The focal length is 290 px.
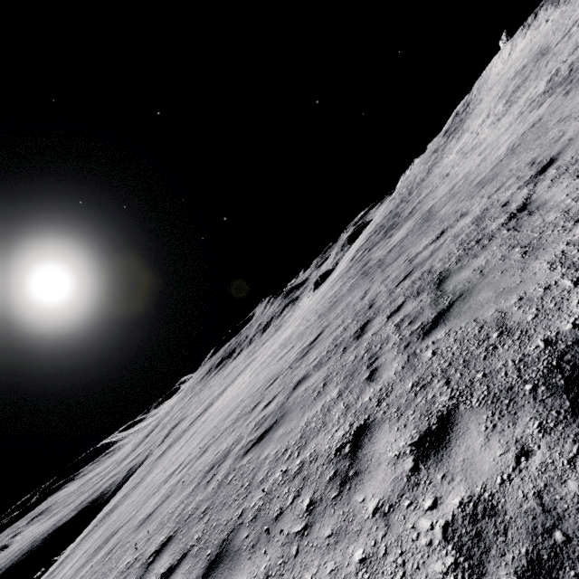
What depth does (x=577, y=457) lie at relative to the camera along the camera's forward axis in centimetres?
167

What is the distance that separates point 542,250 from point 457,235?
432 cm

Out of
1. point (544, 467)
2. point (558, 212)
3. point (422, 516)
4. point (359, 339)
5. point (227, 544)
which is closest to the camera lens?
point (544, 467)

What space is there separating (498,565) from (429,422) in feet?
4.23

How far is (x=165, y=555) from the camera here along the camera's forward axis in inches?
177

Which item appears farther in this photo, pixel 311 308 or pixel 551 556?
pixel 311 308

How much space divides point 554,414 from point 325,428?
112 inches

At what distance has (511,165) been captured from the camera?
10.2 m

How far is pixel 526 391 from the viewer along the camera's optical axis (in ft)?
7.51

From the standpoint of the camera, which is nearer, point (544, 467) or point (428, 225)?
point (544, 467)

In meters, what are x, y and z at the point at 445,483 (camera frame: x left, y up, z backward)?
(-1.15, -1.43, -2.13)

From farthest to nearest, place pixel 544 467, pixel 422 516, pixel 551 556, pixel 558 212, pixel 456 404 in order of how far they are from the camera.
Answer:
pixel 558 212, pixel 456 404, pixel 422 516, pixel 544 467, pixel 551 556

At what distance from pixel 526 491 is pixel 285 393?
241 inches

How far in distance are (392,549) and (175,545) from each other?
4.17 meters

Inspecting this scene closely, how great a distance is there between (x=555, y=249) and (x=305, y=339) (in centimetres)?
944

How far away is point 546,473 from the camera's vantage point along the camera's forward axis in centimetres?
172

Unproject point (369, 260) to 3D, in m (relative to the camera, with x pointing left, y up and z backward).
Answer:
(-5.48, 2.01, -19.83)

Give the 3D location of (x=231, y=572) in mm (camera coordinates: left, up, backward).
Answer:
(614, -2975, -3047)

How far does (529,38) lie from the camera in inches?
1950

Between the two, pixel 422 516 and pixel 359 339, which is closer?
pixel 422 516

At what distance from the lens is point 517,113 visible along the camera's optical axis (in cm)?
2089

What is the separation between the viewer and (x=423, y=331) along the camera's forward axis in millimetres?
4535

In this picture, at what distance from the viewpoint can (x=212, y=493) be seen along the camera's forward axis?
17.2 ft
